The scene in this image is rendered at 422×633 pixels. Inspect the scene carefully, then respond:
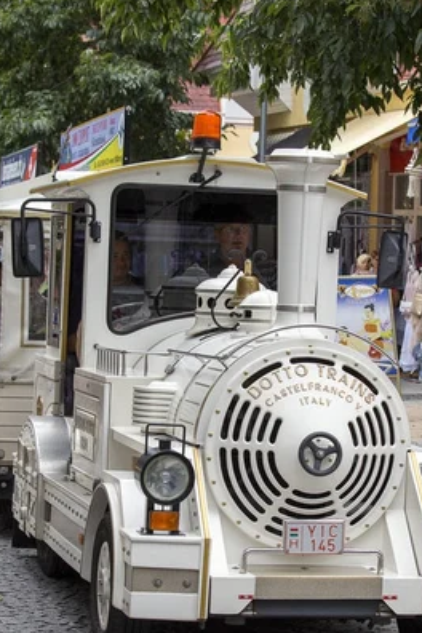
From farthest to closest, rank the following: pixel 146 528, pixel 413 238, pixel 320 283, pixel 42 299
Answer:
pixel 413 238 → pixel 42 299 → pixel 320 283 → pixel 146 528

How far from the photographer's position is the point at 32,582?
33.4 feet

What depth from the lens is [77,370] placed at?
9365mm

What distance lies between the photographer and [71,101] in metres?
24.2

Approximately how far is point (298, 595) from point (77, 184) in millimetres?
2798

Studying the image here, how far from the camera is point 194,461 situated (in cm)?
778

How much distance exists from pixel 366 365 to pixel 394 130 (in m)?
16.6

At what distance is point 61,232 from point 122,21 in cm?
468

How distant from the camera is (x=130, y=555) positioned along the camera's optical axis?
7498 millimetres

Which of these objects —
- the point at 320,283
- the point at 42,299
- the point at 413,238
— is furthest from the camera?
the point at 413,238

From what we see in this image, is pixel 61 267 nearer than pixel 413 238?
Yes

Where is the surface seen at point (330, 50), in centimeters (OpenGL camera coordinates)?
(83, 185, -1244)

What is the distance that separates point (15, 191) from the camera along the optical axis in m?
14.6

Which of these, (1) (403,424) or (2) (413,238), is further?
(2) (413,238)

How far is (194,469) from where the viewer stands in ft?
25.2

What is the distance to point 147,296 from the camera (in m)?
9.38

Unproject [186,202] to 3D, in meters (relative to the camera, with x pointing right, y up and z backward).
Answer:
(-0.13, 0.61, -9.50)

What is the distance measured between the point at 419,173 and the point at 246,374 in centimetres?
1683

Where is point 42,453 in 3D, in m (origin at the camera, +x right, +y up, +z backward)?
(-0.94, -0.76, -9.93)

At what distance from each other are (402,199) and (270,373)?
774 inches

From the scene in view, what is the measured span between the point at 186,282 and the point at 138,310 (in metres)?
0.30

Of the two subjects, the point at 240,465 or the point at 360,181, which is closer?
the point at 240,465

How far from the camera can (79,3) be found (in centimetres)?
2346
